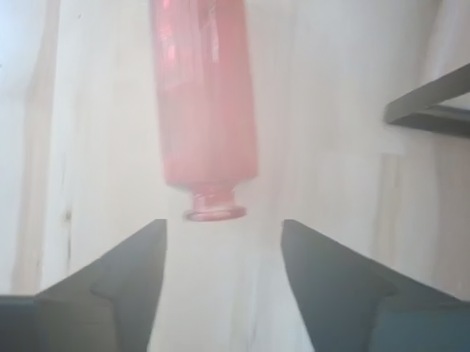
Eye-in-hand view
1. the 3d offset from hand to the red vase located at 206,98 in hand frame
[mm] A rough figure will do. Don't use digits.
left: seven millimetres, up: forty millimetres, forward: sixty millimetres
